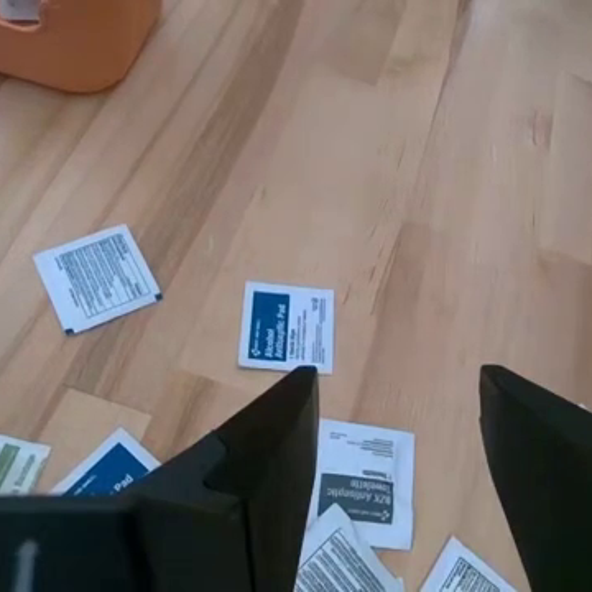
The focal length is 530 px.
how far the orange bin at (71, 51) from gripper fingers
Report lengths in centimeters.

Something like 28.7 cm.

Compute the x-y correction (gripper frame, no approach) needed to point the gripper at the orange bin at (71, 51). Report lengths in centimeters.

To line the gripper up with the orange bin at (71, 51) in its own frame, it should move 16.5 cm to the left and 8.5 cm up.

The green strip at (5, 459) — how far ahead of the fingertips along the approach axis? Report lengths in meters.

0.097 m ahead.

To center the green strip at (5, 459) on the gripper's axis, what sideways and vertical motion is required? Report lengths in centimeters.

You'd move 16.4 cm to the left and 8.9 cm down.

